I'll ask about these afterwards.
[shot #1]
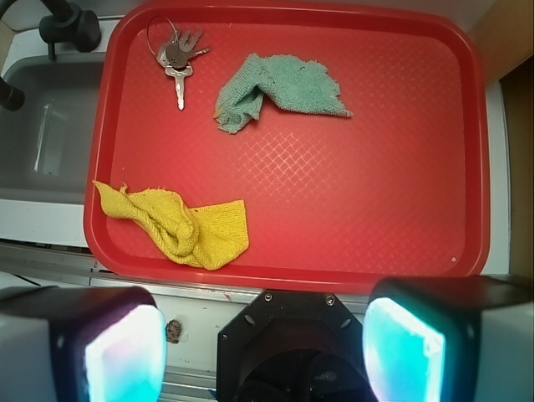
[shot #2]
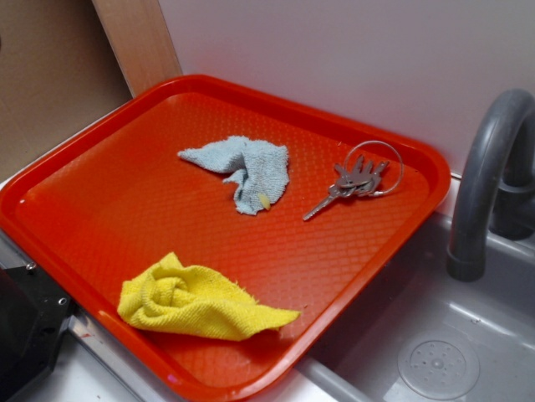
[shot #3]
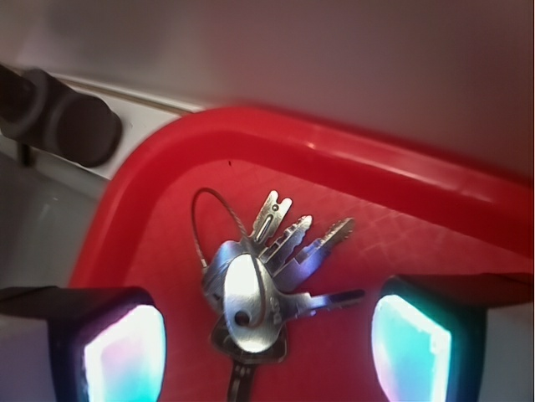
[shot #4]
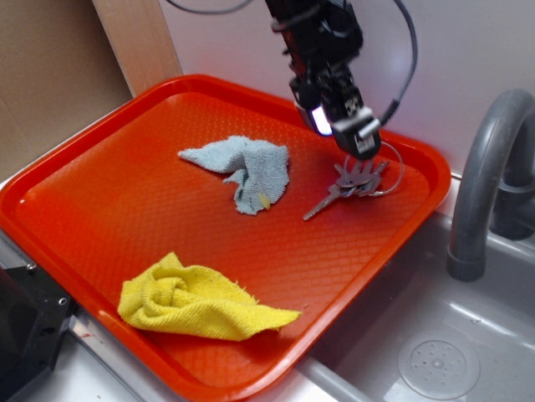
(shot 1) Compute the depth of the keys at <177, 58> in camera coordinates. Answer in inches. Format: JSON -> {"answer_in": 12}
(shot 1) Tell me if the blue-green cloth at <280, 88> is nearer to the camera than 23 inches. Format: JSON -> {"answer": true}
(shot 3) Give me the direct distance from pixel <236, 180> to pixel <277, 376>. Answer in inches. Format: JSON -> {"answer_in": 4}
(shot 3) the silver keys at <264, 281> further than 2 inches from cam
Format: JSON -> {"answer": true}
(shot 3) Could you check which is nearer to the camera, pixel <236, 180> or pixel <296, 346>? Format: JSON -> {"answer": "pixel <296, 346>"}
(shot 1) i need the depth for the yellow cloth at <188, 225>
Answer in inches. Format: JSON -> {"answer_in": 11}
